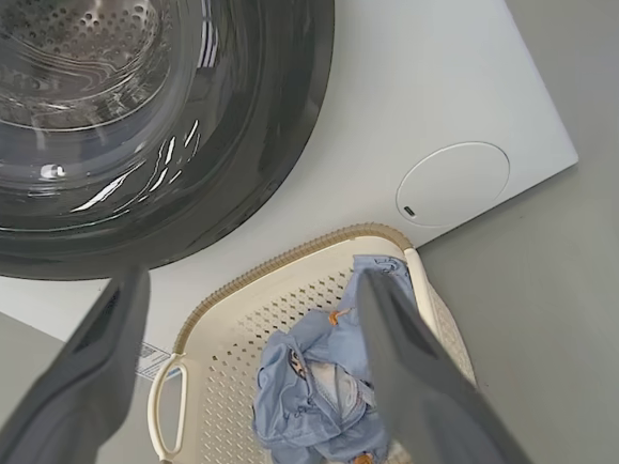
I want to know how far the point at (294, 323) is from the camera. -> roughly 0.536 meters
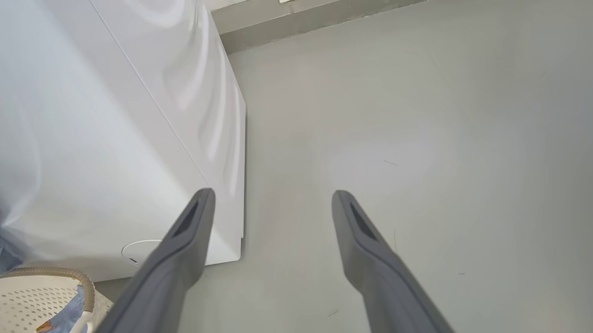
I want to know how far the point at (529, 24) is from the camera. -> roughly 0.709 meters
